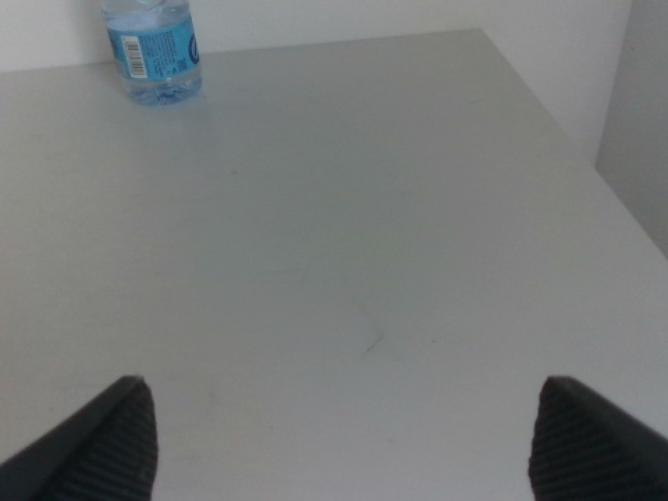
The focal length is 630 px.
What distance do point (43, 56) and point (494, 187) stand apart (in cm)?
44.4

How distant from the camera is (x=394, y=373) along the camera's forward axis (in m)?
0.28

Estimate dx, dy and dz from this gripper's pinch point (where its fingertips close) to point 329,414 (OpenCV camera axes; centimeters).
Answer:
(-0.5, 3.8, 14.9)

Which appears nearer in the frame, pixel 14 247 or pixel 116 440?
pixel 116 440

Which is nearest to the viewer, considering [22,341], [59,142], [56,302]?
[22,341]

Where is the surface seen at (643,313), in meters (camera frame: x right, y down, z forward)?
(0.146, 0.030, 0.305)

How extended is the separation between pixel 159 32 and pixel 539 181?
304 millimetres

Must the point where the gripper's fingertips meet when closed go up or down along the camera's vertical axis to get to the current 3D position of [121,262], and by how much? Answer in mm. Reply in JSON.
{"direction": "up", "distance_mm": 25}

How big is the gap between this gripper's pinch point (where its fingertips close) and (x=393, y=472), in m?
0.14

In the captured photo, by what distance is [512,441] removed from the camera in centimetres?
25.3

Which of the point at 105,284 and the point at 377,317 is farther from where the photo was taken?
the point at 105,284

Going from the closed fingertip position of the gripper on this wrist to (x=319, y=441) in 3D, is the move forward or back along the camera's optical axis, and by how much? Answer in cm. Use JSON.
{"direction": "forward", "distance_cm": 13.8}

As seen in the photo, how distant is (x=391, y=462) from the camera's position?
247 millimetres

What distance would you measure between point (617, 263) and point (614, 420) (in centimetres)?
26.0

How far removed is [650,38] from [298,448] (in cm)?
55.8

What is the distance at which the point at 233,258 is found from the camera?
0.35m

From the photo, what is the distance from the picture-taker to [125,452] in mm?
101

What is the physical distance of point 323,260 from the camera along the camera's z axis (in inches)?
13.72

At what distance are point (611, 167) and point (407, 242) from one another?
452 mm

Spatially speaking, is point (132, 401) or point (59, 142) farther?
point (59, 142)

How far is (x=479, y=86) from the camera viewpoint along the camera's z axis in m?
0.52

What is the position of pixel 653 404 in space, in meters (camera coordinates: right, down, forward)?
(0.130, 0.063, 0.263)

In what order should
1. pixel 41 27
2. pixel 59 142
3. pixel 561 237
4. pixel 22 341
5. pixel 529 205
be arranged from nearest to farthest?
1. pixel 22 341
2. pixel 561 237
3. pixel 529 205
4. pixel 59 142
5. pixel 41 27

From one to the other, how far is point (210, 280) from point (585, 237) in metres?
0.21

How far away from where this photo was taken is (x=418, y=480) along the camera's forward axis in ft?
0.79

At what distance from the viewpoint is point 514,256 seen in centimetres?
34.3

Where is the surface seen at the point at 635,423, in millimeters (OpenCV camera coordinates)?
(45, 26, 97)
